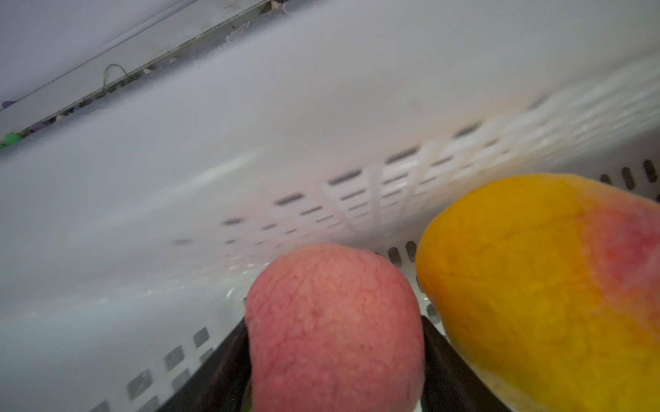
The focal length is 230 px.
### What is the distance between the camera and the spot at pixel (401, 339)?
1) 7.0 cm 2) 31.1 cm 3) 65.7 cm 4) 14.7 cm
1

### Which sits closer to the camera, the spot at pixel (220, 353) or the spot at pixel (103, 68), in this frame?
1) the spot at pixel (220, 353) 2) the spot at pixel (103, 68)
1

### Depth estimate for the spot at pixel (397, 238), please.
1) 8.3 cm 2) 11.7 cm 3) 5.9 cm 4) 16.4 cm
2

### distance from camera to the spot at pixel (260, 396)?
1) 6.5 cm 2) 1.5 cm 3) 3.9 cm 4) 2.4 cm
1

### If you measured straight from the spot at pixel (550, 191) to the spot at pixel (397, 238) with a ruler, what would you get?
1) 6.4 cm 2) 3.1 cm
1

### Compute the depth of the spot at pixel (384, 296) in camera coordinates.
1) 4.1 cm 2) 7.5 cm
2

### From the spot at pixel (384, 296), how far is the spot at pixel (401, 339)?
1.2 cm.

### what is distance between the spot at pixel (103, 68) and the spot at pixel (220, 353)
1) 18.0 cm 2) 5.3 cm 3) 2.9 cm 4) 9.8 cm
1

